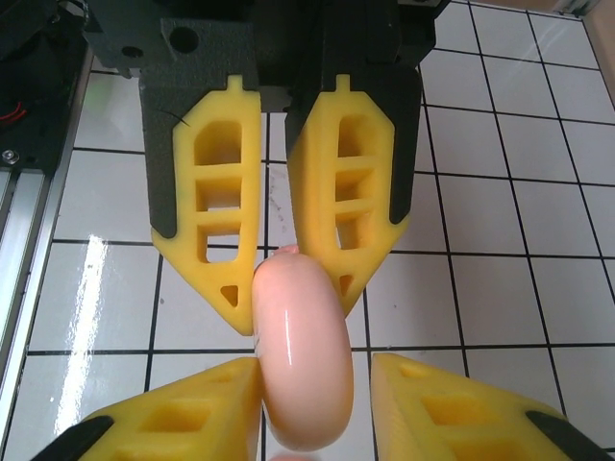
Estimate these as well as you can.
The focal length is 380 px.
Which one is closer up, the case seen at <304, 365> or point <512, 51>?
case seen at <304, 365>
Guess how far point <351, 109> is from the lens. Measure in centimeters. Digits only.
9.2
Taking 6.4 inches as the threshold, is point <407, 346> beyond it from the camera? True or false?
True
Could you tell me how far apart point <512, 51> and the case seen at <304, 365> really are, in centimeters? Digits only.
63.7
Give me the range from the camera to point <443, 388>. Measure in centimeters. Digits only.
7.0
